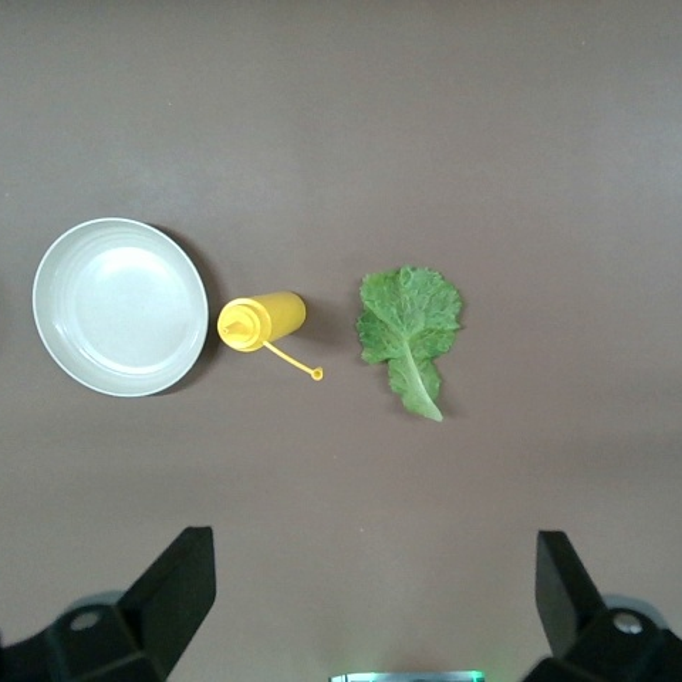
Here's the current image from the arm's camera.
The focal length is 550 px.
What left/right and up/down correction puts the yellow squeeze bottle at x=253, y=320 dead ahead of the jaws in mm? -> Move 128 millimetres left and 43 millimetres up to align with the yellow squeeze bottle at x=253, y=320.
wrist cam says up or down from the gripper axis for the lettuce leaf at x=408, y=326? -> Direction: up.
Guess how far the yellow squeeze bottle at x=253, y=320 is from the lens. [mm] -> The camera is 475 millimetres from the yellow squeeze bottle at x=253, y=320.
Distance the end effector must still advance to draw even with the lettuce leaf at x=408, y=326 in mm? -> 438 millimetres in the pointing direction.
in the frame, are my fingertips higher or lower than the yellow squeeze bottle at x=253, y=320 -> In the frame, the fingertips appear lower than the yellow squeeze bottle at x=253, y=320.
